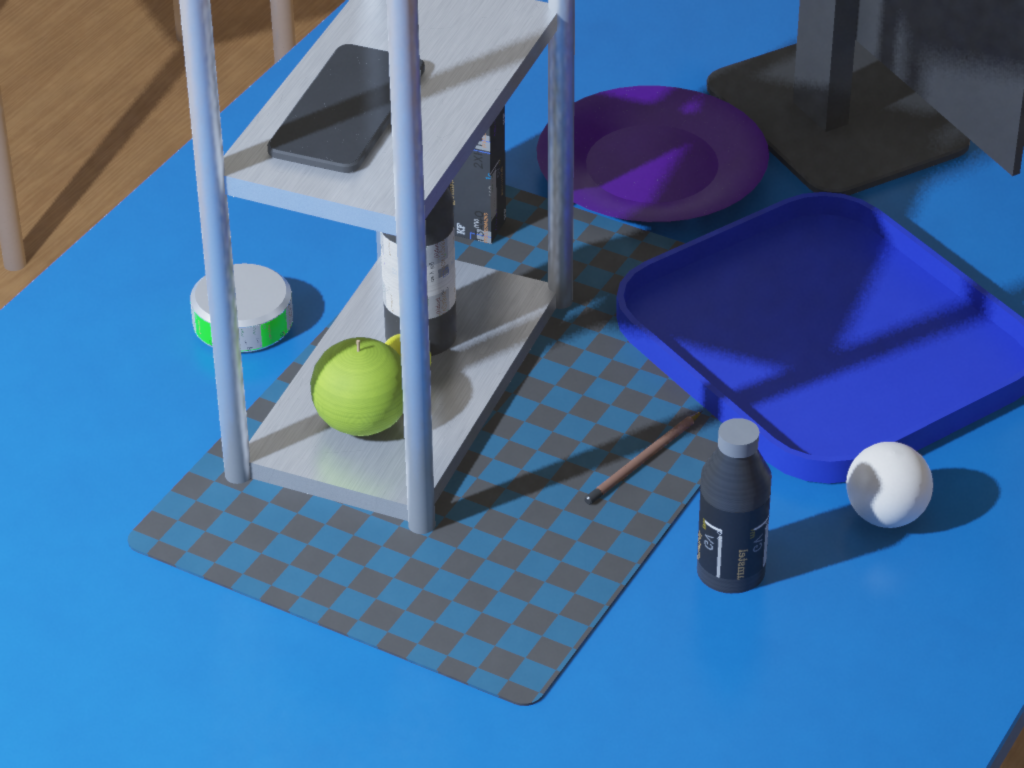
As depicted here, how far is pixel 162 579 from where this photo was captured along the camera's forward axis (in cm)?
223.4

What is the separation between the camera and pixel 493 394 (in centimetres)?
237.0

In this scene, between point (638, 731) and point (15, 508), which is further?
point (15, 508)

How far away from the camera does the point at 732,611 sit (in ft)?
7.227

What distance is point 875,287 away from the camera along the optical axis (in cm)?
249.2

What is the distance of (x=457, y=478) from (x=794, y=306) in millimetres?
355

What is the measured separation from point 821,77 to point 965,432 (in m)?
0.430

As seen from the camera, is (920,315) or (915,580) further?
(920,315)

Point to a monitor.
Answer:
(868, 107)

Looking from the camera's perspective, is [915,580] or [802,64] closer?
[915,580]

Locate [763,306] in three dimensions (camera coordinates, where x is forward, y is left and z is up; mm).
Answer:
(2474, -214, 66)

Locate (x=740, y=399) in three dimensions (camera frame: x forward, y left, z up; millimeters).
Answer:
(2382, -187, -13)

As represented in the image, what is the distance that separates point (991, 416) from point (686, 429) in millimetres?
250

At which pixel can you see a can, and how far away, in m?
(254, 307), 2.431 m

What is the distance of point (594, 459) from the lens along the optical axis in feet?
7.649

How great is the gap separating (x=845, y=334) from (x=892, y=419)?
11.3cm

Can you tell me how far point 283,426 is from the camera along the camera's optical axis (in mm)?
2339

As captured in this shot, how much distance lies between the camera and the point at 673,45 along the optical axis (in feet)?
9.145

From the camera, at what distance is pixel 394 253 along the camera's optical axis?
234.1 centimetres
